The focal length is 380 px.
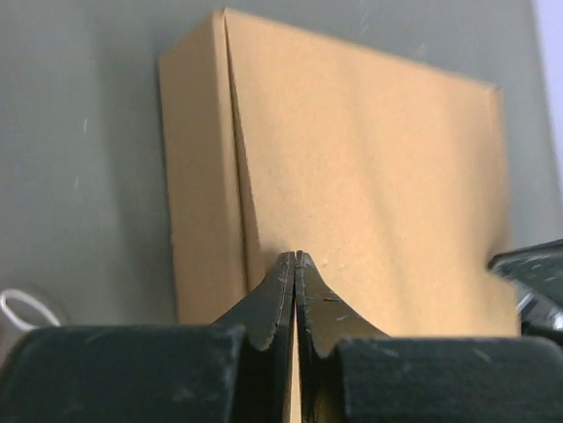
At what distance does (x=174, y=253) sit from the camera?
0.201 m

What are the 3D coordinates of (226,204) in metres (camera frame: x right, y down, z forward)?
(-0.022, -0.003, 0.157)

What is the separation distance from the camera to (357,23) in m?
0.300

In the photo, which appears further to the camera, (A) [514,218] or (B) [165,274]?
(A) [514,218]

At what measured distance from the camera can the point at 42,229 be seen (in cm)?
16.9

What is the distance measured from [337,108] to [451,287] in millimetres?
138

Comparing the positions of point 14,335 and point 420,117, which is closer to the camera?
point 14,335

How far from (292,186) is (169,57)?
0.090 metres

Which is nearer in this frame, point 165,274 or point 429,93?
point 165,274

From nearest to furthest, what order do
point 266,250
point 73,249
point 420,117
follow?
point 266,250 < point 73,249 < point 420,117

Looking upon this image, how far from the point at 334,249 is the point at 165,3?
0.159 metres

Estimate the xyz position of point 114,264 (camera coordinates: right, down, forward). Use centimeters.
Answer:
(-8.1, 2.6, 18.6)

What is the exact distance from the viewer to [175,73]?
0.183 metres

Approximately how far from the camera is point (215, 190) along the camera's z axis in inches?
6.41

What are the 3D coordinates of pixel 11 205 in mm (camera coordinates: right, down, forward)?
(-114, -2, 163)

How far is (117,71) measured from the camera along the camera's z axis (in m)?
0.190

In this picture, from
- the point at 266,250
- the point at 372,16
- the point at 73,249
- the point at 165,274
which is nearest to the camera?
the point at 266,250

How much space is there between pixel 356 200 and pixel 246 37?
91mm

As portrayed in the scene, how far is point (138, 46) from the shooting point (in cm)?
19.7

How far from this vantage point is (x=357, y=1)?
30.1 cm

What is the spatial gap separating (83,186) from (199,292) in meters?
0.074

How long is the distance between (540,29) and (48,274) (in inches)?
26.91

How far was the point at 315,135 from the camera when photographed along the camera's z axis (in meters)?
0.178
